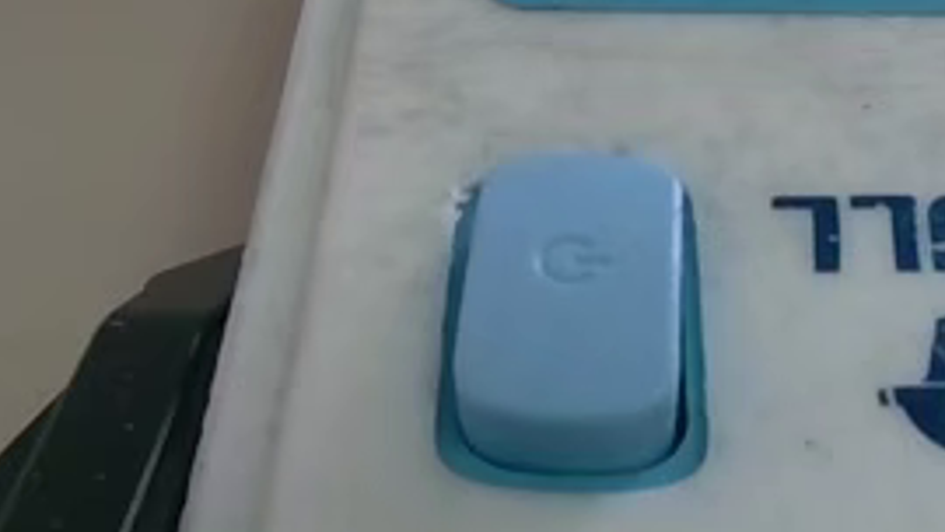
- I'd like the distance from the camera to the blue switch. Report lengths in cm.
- about 6.8 centimetres
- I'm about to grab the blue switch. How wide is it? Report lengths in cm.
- about 1.1 centimetres
